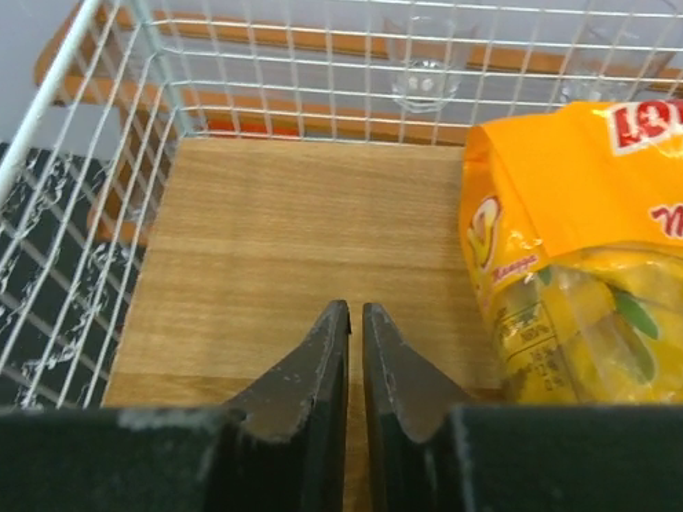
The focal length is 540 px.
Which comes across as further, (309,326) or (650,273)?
(309,326)

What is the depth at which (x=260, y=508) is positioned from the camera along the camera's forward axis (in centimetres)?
3.7

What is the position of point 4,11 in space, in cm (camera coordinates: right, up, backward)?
(-33.9, 24.6, -54.0)

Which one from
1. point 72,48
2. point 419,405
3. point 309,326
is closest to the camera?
point 419,405

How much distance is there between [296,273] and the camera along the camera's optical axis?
0.178 meters

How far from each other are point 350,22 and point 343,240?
1.066 ft

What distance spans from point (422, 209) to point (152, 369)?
0.103 m

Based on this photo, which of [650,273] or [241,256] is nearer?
[650,273]

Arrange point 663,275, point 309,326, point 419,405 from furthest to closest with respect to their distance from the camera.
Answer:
point 309,326 → point 663,275 → point 419,405

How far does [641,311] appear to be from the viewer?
0.371ft

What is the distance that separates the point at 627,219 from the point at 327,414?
0.281 feet

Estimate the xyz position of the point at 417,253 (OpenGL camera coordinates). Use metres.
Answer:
(0.026, 0.001, -0.182)

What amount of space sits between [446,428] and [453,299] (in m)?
0.142

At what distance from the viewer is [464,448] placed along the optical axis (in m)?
0.032

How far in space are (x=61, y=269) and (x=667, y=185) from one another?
0.679m

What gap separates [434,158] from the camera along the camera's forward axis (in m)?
0.204

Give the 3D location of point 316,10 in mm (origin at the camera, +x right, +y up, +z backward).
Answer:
(-21, 209, -453)

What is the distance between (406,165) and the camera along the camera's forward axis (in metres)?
0.202

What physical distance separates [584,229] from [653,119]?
0.036 meters

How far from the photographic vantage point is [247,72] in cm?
50.6

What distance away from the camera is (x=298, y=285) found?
0.176 m

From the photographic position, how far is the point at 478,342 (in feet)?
0.541

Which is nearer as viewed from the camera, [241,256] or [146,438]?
[146,438]
